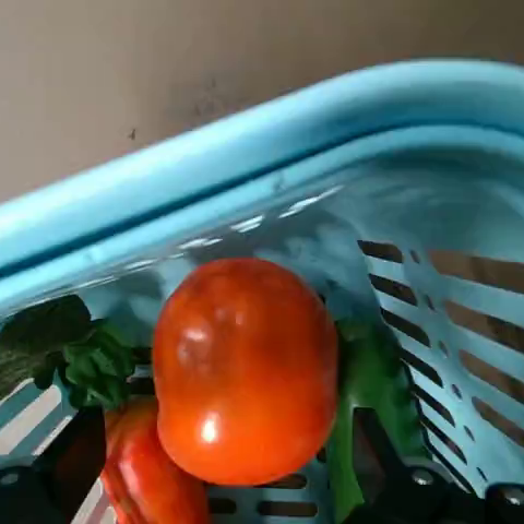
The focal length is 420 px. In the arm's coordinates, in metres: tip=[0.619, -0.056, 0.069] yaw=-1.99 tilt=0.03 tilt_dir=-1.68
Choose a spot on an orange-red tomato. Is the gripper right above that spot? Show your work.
Orange-red tomato: at (243, 365)
Going straight down, the gripper lands at: (231, 411)
Gap right in the image ≈ 0.005 m
Gap up in the image ≈ 0.023 m
Image right, in the arm's axes = (cos(yaw), sin(yaw)) = (cos(-1.99), sin(-1.99)) = (-0.407, -0.913)
Image up, in the arm's axes = (-sin(yaw), cos(yaw)) = (0.913, -0.407)
Move = gap right · image right + gap up · image up = 0.005 · (-0.407, -0.913) + 0.023 · (0.913, -0.407) = (0.019, -0.014) m
Goal = tip + move = (0.619, -0.056) + (0.019, -0.014) = (0.638, -0.070) m
Length of the move = √(0.019² + (-0.014)²) = 0.024 m
Lined up (within 0.02 m)? 0.024 ≥ 0.02, so no
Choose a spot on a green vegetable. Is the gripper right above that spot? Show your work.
Green vegetable: at (368, 382)
Going straight down, the gripper lands at: (231, 411)
Gap right in the image ≈ 0.059 m
Gap up in the image ≈ -0.001 m
Image right, in the arm's axes = (cos(yaw), sin(yaw)) = (cos(-1.99), sin(-1.99)) = (-0.407, -0.913)
Image up, in the arm's axes = (-sin(yaw), cos(yaw)) = (0.913, -0.407)
Move = gap right · image right + gap up · image up = 0.059 · (-0.407, -0.913) + (-0.001) · (0.913, -0.407) = (-0.025, -0.053) m
Goal = tip + move = (0.619, -0.056) + (-0.025, -0.053) = (0.594, -0.109) m
Length of the move = √((-0.025)² + (-0.053)²) = 0.059 m
Lined up (within 0.02 m)? 0.059 ≥ 0.02, so no
